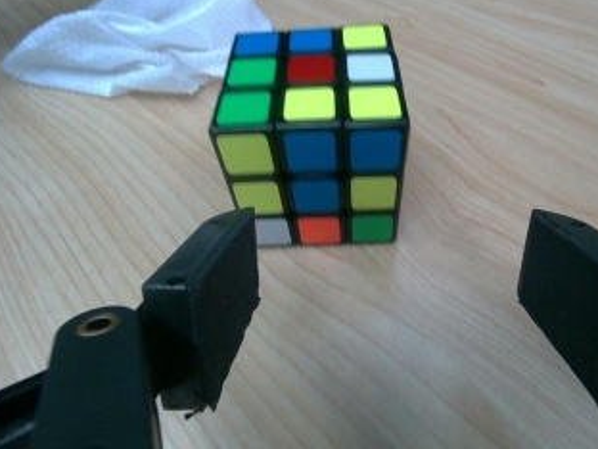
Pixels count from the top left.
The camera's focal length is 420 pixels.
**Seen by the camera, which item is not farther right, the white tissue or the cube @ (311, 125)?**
the white tissue

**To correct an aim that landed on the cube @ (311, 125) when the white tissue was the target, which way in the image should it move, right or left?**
left

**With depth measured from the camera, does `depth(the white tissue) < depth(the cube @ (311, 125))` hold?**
no

